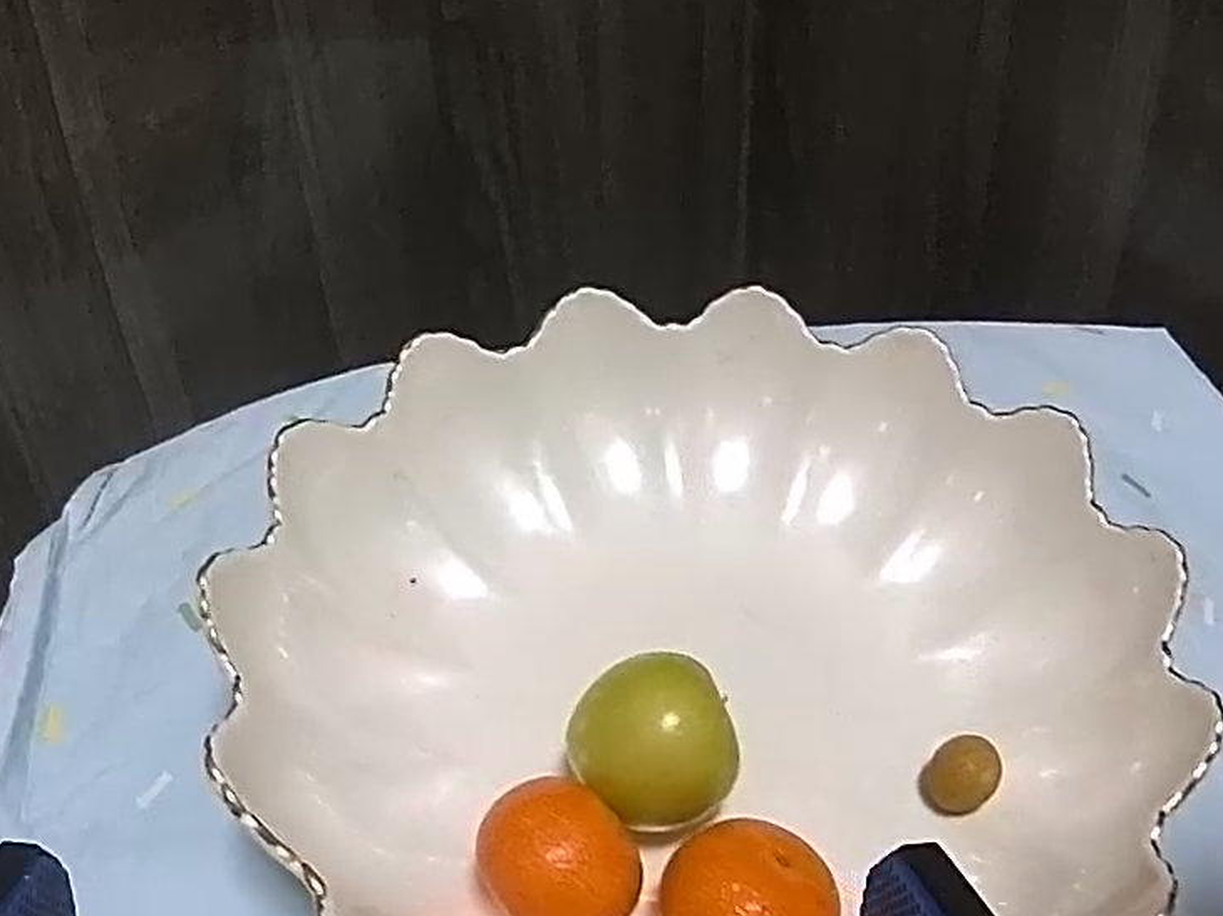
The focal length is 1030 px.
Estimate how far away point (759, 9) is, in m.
0.571
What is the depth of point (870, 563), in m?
0.341
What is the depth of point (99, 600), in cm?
36.3
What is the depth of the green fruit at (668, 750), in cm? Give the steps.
Physical size ≈ 4.7 cm
Endpoints: (594, 680), (723, 801)
Apparent size = √((723 - 594)² + (801 - 680)²) = 177 px
Depth = focal length × physical size / apparent size = 1030 × 4.7 / 177 = 27.4 cm
